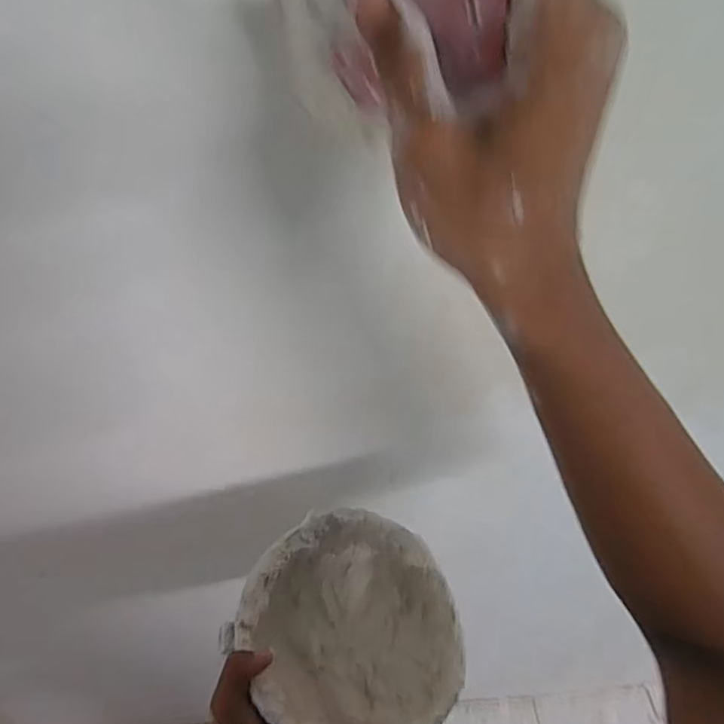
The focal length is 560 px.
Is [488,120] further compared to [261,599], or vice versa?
[261,599]

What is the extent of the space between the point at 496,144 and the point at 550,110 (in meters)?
0.018

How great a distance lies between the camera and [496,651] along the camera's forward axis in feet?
4.462

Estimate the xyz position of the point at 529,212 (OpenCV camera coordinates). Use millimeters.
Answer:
(55, -48, 188)

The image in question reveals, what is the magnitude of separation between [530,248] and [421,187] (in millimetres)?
43

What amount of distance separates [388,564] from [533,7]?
472 millimetres

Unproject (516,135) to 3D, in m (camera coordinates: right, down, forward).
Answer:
(0.048, -0.069, 0.179)

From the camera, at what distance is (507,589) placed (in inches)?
55.31

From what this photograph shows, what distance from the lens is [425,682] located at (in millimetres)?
469

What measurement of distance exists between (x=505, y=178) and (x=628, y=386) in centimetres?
12.8

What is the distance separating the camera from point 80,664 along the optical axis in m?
0.976

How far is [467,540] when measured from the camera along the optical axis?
4.724 ft

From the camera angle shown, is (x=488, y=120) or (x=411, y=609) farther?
(x=411, y=609)

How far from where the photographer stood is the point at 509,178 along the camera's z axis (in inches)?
7.20

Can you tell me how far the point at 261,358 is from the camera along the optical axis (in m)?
0.485

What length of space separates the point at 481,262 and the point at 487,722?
1.444m

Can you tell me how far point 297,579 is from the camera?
0.524 meters

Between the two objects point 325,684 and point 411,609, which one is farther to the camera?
point 411,609

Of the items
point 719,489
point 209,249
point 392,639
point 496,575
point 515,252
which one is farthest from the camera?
point 496,575

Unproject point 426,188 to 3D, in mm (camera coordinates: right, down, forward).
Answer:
(21, -58, 193)

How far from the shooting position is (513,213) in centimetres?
18.9

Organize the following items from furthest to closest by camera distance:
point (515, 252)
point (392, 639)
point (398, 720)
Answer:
point (392, 639), point (398, 720), point (515, 252)

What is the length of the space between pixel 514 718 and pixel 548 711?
0.081 meters
